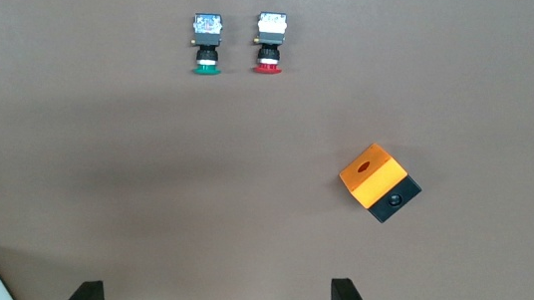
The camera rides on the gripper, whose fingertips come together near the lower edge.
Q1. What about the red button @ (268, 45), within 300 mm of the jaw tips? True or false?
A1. False.

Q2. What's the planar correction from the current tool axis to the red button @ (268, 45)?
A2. Right by 48 mm, up by 152 mm.

